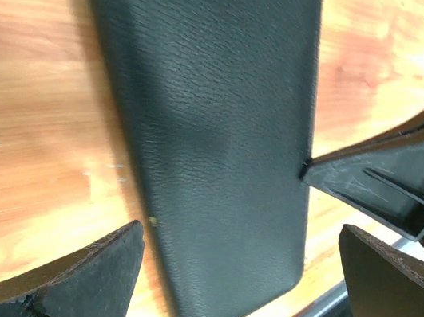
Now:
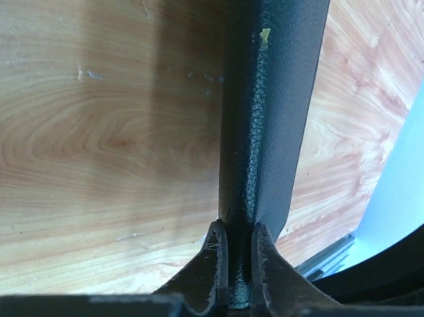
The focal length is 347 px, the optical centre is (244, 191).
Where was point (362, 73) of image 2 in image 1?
[372, 71]
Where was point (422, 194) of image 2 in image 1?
out of view
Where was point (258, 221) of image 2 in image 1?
moved
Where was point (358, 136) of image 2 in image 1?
hidden
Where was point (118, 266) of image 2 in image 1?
out of view
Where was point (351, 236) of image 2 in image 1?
hidden
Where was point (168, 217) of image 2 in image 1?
hidden
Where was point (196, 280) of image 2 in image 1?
on the gripper
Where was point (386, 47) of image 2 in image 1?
[408, 28]
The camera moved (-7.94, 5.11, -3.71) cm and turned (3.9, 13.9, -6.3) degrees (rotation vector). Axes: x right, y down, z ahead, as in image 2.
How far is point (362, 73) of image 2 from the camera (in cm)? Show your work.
In image 1: (372, 71)
Lens distortion: small
Corrected for the turn = (372, 71) rotated by (-3.9, -13.9, 6.3) degrees = (291, 112)
Parallax in x = 291 − 362 = -71 px
Pixels from centre = 291 − 244 = 47 px
Depth = (focal length × move right − pixels from centre × move ahead) / parallax = (347 × (-7.94) − 47 × (-3.71)) / (-71) = (-2755.18 − (-174.37)) / (-71) = -2580.81 / (-71) = 36.3 cm
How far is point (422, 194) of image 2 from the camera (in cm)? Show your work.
In image 1: out of view, so can't triangulate
Estimated depth ≈ 69.0 cm
